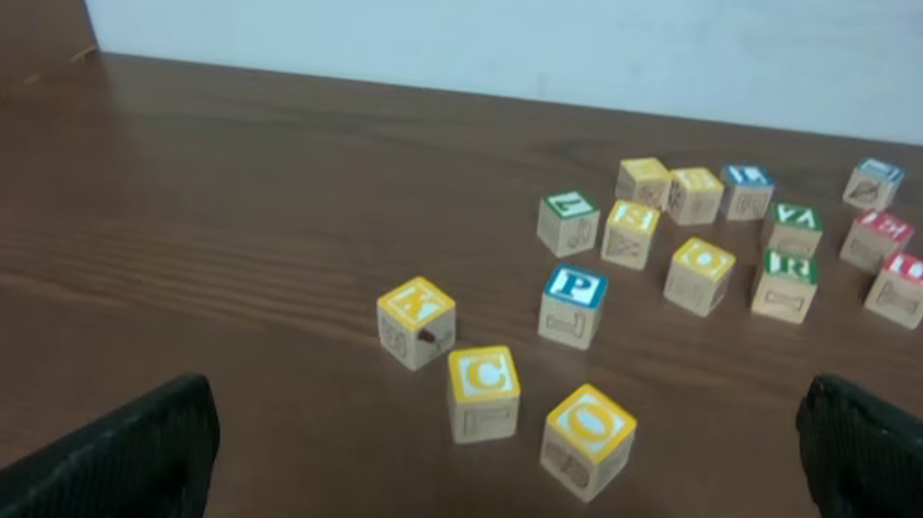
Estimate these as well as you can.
Input: Swiping on a touchscreen showing this image from the yellow block at [485, 381] straight over to the pale block at [700, 263], would the swipe go right or left? Answer in JSON.
Output: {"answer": "right"}
Input: Hit the pale block at [700, 263] from its right side, as seen in the image: would it move toward the picture's middle? Answer in JSON.
Output: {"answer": "yes"}
